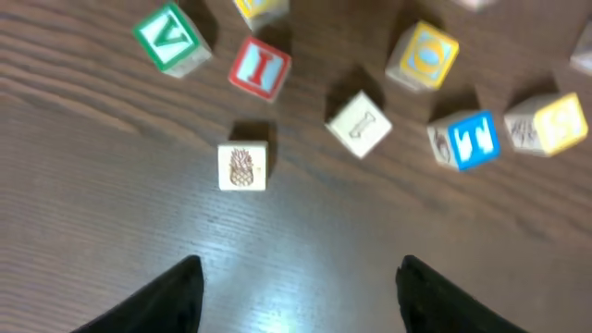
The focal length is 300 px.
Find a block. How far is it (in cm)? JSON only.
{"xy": [361, 126], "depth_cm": 19.1}
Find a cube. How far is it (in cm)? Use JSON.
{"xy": [167, 33], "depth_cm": 17.7}
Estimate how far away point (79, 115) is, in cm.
21.2
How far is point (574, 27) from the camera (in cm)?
21.5
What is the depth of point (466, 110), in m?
0.212
